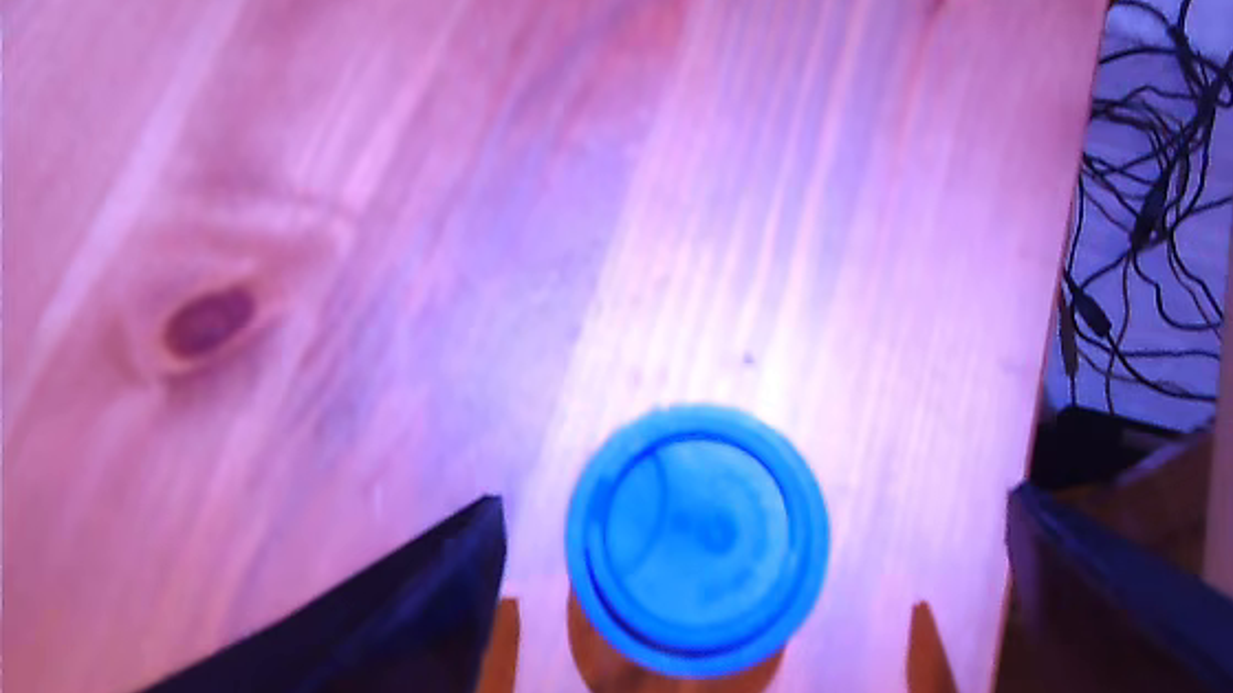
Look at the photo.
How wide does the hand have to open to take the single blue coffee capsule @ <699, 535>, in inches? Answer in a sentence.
For the single blue coffee capsule @ <699, 535>, the width is 1.4 inches.

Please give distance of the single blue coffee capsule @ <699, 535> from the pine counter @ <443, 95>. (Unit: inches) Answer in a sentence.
A straight line from the single blue coffee capsule @ <699, 535> to the pine counter @ <443, 95> would be 4.3 inches long.

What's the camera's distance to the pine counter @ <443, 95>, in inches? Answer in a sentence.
In camera coordinates, the pine counter @ <443, 95> has a depth of 7.8 inches.

